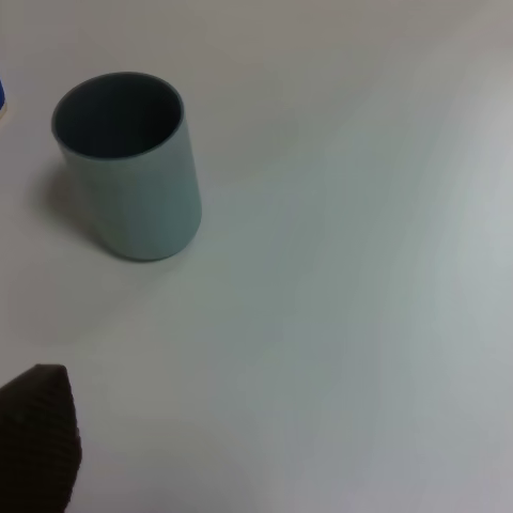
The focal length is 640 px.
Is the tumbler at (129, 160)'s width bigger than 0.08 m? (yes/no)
No
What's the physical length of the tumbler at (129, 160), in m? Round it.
0.11 m
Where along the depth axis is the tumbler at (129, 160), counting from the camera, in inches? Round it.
12 in
